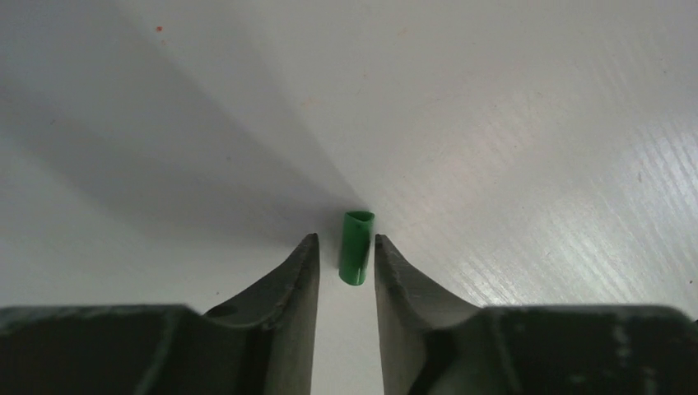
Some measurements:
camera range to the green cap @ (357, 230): 15 centimetres
